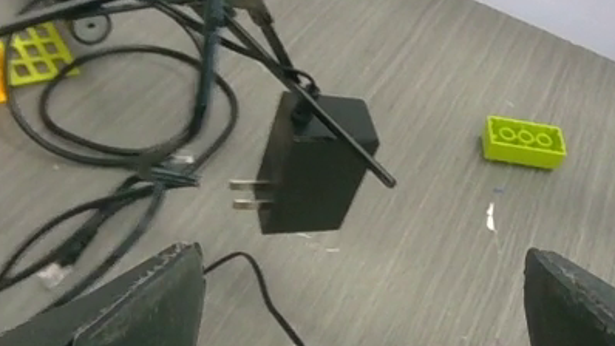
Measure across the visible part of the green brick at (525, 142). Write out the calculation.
Actual span: about 7.0 cm
Opposite edges: (482, 136), (565, 149)
Span in pixels = sqrt((565 - 482)^2 + (149 - 136)^2) = 84 px
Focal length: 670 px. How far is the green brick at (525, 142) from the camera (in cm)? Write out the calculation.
Distance from the camera = focal length * actual span / span in pixels = 670 * 7.0 / 84 = 55.8 cm
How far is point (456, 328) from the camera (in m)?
0.437
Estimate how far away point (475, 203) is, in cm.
51.6
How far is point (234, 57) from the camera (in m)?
0.573
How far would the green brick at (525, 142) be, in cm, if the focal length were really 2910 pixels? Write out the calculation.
Distance from the camera = focal length * actual span / span in pixels = 2910 * 7.0 / 84 = 242.5 cm
